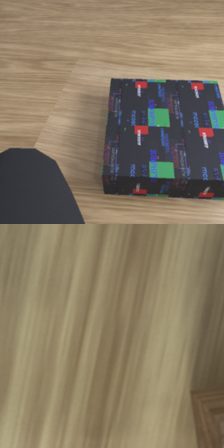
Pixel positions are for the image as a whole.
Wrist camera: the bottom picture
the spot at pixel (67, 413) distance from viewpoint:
7.1 inches
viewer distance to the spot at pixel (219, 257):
7.0 inches
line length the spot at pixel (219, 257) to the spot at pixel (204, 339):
1.3 inches
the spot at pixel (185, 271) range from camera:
7.0 inches
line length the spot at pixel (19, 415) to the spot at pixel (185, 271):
3.4 inches
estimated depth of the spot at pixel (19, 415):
7.1 inches
